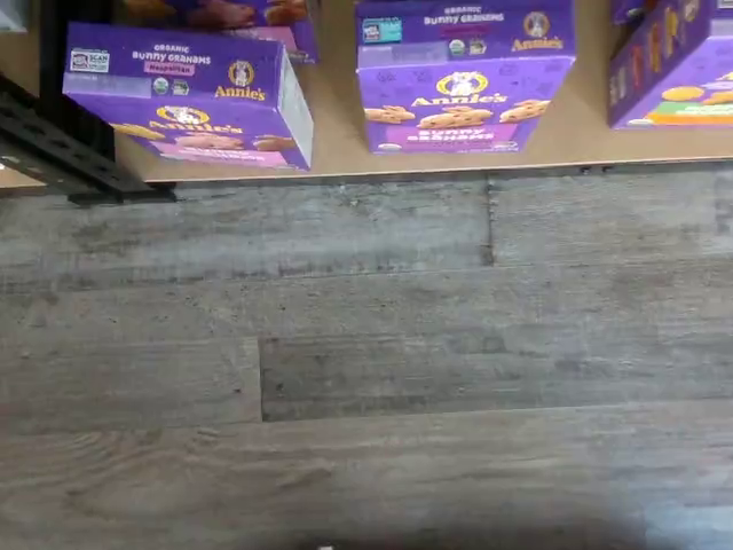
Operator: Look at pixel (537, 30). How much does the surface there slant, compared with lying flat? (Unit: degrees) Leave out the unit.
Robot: 2
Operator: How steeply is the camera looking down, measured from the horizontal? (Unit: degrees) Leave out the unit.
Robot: 82
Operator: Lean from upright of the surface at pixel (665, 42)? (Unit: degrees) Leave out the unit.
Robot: 1
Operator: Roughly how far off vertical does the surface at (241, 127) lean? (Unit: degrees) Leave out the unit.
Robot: 2
